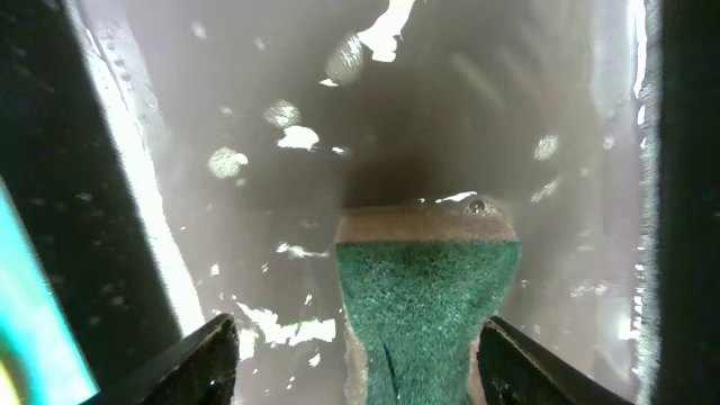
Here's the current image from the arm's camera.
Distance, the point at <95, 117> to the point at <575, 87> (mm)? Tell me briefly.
About 151 mm.
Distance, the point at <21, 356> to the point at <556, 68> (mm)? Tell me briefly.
About 230 mm.
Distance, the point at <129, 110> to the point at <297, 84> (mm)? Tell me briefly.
About 56 mm.
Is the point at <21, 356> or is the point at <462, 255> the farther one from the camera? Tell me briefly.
The point at <21, 356> is further away.
